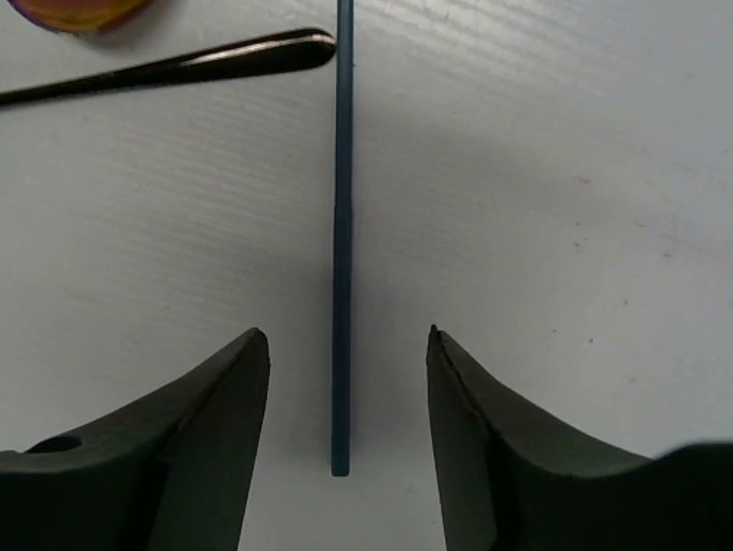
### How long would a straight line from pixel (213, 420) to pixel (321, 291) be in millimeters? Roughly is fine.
99 mm

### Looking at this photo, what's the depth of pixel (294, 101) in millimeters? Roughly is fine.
171 mm

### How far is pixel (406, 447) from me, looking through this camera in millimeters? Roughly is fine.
216 mm

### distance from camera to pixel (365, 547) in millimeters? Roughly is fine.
234 mm

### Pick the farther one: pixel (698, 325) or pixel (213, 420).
Pixel (698, 325)

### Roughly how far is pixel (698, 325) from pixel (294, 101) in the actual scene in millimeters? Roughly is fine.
157 mm

